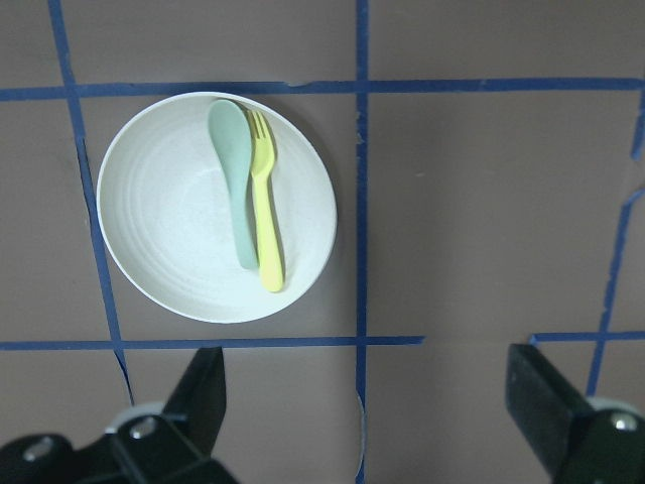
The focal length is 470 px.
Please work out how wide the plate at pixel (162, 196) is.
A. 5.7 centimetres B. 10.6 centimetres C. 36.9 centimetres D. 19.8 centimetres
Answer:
D.
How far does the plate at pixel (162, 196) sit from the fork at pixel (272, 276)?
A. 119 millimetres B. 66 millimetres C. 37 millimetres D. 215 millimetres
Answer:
A.
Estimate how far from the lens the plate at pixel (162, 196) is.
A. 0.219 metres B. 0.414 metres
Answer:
B.
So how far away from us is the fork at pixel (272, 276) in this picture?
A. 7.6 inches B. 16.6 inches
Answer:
B.
